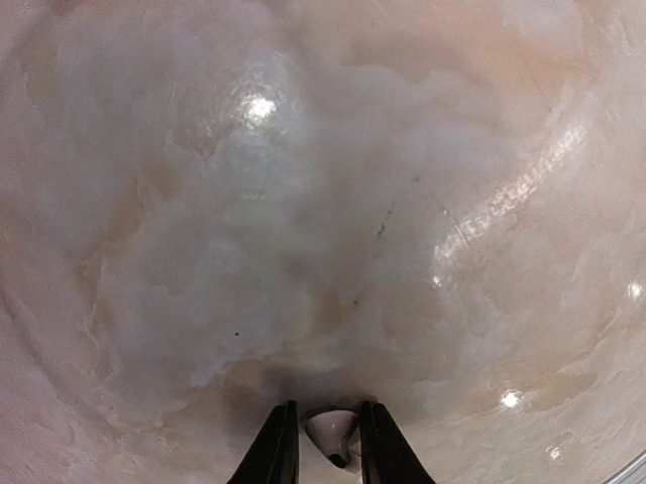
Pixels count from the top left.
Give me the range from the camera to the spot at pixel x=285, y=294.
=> 8.2 centimeters.
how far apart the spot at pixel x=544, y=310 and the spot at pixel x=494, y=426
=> 4.4 centimeters.
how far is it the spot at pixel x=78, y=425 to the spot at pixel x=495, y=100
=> 17.2 centimeters.
